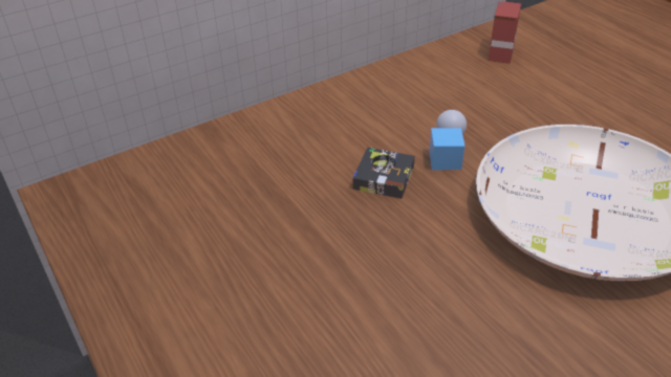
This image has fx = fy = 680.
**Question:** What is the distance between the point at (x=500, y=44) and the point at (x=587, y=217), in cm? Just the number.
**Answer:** 35.7

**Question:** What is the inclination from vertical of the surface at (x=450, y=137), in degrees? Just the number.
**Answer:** 90

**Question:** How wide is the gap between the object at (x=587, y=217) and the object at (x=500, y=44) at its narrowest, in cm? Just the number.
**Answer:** 20.8

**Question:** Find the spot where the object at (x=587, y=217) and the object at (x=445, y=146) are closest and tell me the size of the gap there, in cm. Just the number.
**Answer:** 2.7

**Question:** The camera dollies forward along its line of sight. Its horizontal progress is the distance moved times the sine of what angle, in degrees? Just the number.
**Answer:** 49

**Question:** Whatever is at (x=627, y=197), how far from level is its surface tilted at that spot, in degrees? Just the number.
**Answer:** 0

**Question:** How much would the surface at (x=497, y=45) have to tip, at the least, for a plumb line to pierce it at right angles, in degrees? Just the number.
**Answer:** 90

